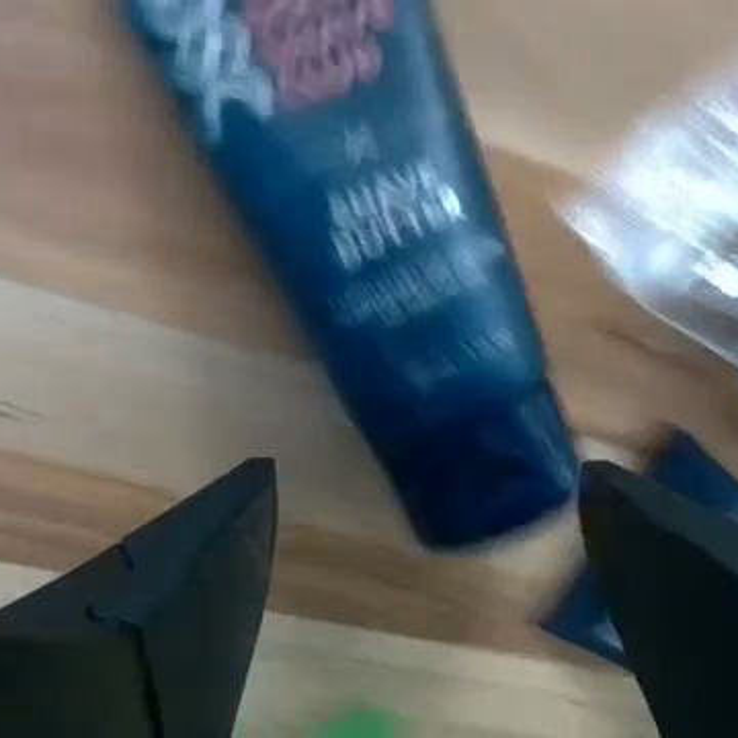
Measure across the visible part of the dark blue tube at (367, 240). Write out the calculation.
Actual span ≈ 3.4 cm
Opposite edges: (281, 287), (487, 177)
Span in pixels = √((487 − 281)² + (287 − 177)²) = 234 px
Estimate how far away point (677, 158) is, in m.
0.110
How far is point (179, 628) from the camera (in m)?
0.065
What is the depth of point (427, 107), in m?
0.090
